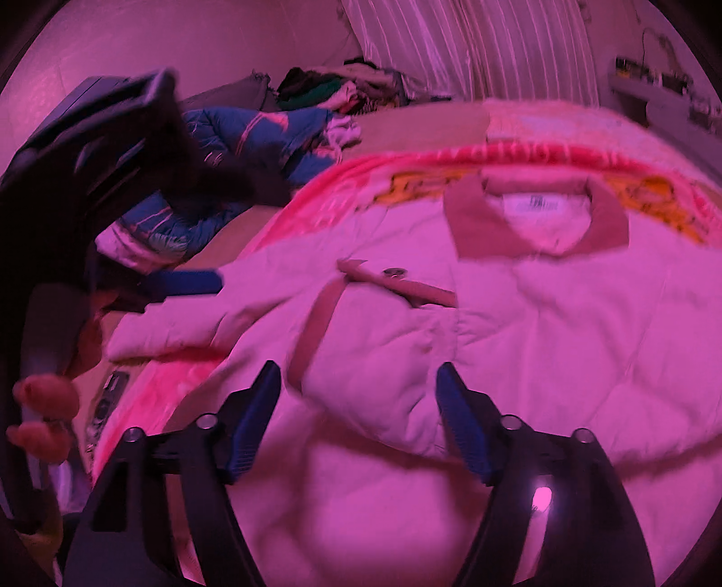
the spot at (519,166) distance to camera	396 mm.
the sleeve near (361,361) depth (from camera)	127 mm.
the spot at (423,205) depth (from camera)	325 mm.
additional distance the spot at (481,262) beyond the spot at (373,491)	104 mm.
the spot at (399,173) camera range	495 mm.
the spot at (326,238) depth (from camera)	343 mm.
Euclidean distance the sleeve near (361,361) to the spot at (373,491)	77 mm.
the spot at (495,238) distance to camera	242 mm.
